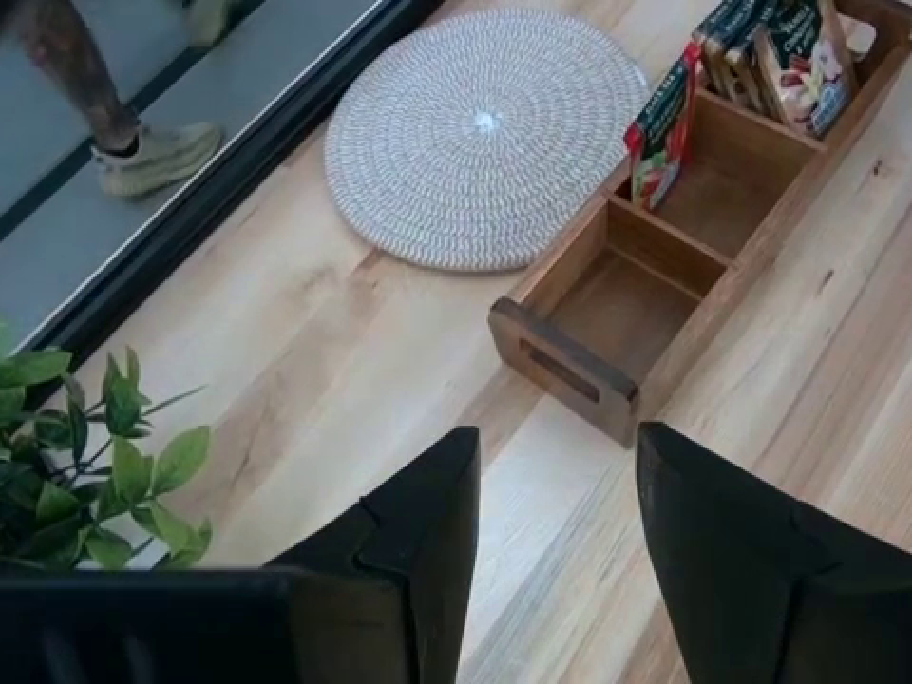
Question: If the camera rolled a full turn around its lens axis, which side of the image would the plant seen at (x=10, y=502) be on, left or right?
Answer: left

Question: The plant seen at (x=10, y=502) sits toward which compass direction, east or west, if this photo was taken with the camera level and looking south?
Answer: east

